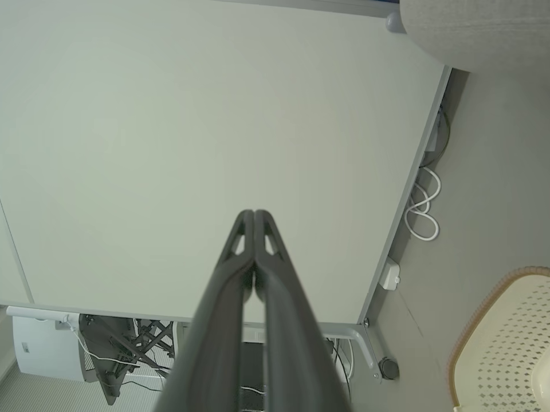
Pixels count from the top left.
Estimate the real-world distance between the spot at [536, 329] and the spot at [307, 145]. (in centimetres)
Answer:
55.5 centimetres
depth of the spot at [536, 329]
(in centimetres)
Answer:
43.2 centimetres
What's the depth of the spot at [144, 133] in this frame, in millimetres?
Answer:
678 millimetres
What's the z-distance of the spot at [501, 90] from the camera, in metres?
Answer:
0.590 metres
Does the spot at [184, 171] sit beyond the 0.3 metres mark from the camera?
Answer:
yes
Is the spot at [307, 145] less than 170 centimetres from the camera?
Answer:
yes
